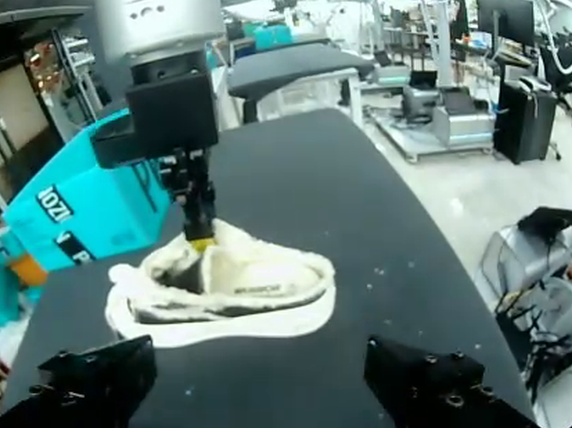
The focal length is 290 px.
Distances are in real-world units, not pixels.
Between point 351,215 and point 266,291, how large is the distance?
168mm

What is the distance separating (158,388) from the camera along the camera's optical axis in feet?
0.803

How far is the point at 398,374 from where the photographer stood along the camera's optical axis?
7.9 cm

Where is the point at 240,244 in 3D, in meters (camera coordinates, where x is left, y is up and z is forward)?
(0.045, -0.030, 0.285)

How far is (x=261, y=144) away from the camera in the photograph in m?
0.637

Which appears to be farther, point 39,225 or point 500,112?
point 500,112

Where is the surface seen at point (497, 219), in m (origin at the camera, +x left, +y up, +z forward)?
(-1.159, 0.001, 1.294)

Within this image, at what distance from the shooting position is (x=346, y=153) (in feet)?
1.784

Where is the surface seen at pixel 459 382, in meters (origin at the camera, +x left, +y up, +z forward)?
(-0.053, -0.048, 0.065)

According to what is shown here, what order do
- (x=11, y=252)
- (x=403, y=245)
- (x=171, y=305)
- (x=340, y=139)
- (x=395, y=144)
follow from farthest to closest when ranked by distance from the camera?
(x=395, y=144)
(x=11, y=252)
(x=340, y=139)
(x=403, y=245)
(x=171, y=305)

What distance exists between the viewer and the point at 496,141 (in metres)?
1.742

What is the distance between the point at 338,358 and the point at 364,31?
4559mm

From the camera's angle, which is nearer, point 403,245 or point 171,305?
point 171,305

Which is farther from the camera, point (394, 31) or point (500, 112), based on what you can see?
point (394, 31)

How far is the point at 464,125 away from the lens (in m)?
1.646

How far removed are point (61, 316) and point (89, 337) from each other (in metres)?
0.095

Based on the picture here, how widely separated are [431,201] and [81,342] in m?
1.633

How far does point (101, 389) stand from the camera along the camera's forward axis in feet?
0.190

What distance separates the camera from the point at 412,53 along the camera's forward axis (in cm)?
304.5

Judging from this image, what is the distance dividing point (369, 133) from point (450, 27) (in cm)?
115.1

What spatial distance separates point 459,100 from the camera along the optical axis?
64.04 inches

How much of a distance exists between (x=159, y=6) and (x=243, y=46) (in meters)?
4.613

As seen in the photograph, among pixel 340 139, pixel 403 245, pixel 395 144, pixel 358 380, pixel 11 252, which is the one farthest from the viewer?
pixel 395 144
